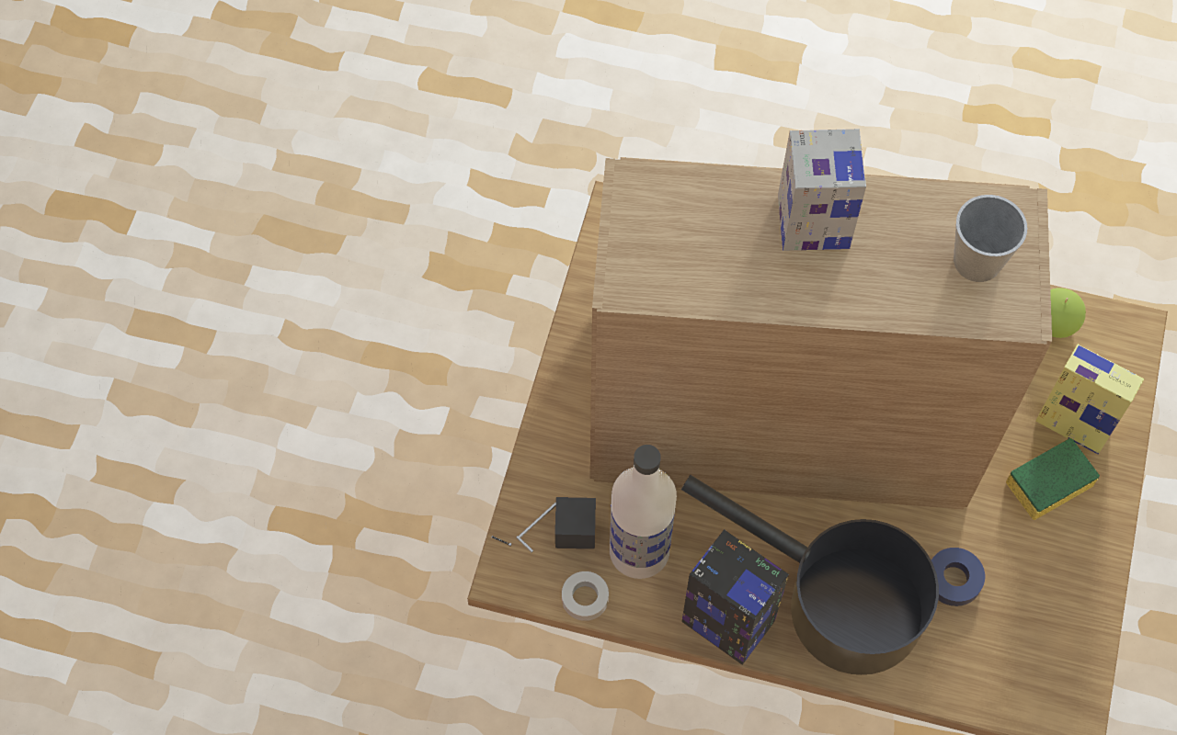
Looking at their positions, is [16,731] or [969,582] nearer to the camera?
[969,582]

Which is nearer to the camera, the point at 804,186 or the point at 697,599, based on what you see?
the point at 804,186

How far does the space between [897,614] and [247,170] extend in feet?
5.199

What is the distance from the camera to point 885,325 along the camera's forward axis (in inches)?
77.15

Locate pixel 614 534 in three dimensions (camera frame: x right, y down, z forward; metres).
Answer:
(0.032, 0.201, 2.248)

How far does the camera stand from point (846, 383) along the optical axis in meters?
2.074

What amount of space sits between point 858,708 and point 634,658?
35.9 cm

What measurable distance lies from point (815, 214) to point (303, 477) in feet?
4.608

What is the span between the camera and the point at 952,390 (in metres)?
2.068

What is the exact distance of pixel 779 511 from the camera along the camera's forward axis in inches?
93.52

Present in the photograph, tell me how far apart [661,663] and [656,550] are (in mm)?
747

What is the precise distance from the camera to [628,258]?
78.48 inches

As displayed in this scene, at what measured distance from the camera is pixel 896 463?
2263 mm

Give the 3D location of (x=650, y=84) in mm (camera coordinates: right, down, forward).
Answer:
(114, -521, 3437)

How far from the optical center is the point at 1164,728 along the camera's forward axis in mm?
2917

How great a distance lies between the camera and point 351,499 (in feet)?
10.100

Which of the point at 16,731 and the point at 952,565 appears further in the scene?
the point at 16,731

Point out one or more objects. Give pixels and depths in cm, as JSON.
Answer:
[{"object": "cup", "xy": [987, 236], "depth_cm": 199.1}]
